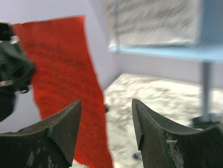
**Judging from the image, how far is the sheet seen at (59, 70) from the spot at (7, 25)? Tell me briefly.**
About 213 millimetres.

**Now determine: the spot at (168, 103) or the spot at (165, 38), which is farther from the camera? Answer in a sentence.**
The spot at (168, 103), it's more distant.

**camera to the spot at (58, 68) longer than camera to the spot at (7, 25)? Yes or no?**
No.

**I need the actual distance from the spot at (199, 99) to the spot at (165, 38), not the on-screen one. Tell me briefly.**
About 582 millimetres apart.

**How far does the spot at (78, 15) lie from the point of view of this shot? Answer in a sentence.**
The camera is 832 millimetres from the spot at (78, 15).

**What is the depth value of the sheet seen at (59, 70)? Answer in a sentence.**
The sheet seen at (59, 70) sits about 220 millimetres away.

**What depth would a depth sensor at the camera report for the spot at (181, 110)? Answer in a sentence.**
I'd say 649 millimetres.

